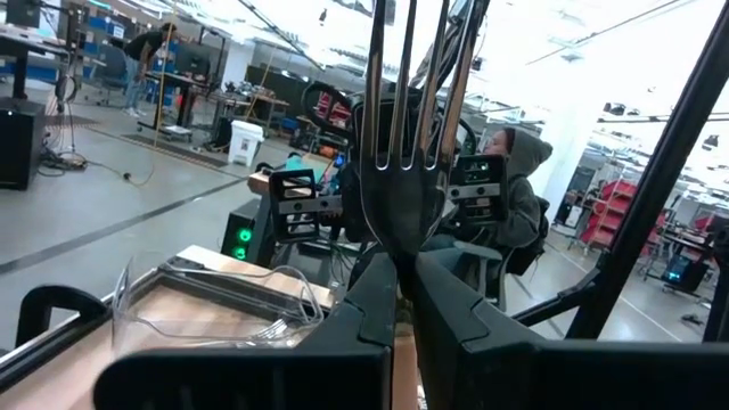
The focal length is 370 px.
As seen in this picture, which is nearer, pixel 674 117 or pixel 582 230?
pixel 674 117

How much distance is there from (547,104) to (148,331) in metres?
5.421

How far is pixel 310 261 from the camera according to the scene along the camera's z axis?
2726 millimetres

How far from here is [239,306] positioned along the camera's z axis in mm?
651

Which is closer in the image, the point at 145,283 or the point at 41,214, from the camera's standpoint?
the point at 145,283

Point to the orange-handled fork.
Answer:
(406, 205)

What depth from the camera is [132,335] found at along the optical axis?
17.47 inches

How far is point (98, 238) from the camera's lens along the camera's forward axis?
8.187ft

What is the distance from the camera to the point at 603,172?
508.5 centimetres

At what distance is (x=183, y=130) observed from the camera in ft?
17.475

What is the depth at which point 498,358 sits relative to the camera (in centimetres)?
4.7

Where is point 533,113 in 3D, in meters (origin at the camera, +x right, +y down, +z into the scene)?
(2.264, -1.286, 4.983)

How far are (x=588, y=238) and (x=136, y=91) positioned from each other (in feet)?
22.055

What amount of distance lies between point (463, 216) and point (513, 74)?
528.3 centimetres

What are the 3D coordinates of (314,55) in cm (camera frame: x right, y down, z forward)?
(-72.7, -214.0, 514.9)

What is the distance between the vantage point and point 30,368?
41.3 centimetres

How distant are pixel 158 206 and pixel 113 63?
315.2 centimetres

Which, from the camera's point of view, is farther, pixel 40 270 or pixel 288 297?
pixel 40 270
